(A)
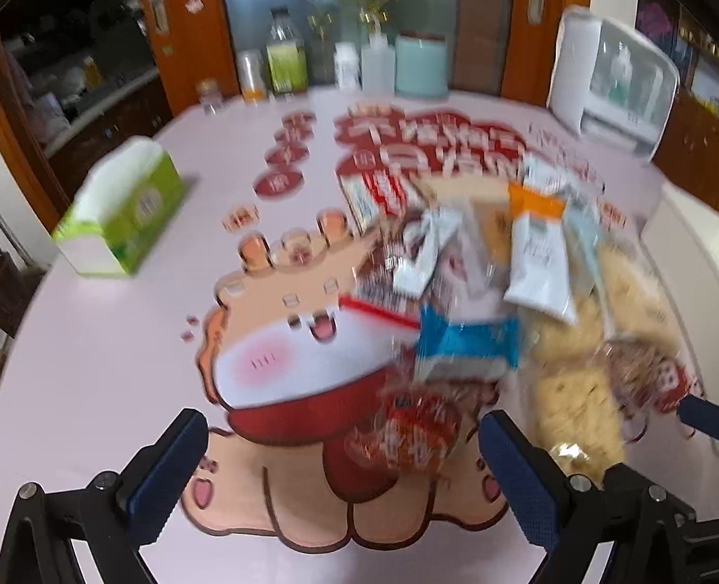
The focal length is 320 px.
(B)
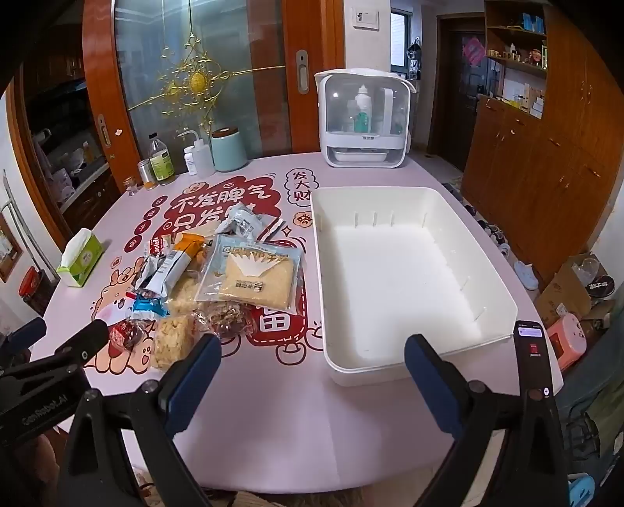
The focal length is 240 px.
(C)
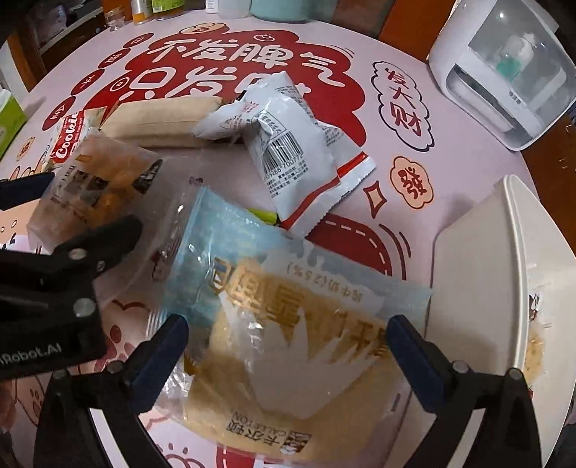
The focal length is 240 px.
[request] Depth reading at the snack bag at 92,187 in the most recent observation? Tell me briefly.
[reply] 94 mm from the camera.
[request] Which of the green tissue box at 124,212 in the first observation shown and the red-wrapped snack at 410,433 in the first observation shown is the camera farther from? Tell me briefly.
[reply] Looks like the green tissue box.
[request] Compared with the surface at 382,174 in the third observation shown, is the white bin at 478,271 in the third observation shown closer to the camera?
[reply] Yep
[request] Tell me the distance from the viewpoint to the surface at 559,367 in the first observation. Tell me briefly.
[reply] 182 mm, roughly.
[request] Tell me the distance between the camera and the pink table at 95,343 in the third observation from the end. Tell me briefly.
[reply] Roughly 211 mm.
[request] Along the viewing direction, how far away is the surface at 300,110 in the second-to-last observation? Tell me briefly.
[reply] 678 mm from the camera.
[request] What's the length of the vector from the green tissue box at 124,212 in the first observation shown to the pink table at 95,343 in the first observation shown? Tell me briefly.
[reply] About 122 mm apart.
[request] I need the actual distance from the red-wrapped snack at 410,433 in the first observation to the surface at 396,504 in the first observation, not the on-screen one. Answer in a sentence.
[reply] They're about 48 mm apart.
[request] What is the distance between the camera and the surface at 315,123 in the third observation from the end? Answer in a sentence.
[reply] That's 450 mm.
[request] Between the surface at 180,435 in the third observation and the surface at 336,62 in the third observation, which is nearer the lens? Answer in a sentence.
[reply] I'd say the surface at 180,435 in the third observation.
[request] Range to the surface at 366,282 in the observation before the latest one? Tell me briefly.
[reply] Around 366 mm.
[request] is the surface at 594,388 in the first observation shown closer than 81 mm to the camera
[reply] Nope
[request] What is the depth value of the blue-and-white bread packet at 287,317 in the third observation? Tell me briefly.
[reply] 93 mm, roughly.
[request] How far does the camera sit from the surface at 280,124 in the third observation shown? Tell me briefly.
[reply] About 121 mm.
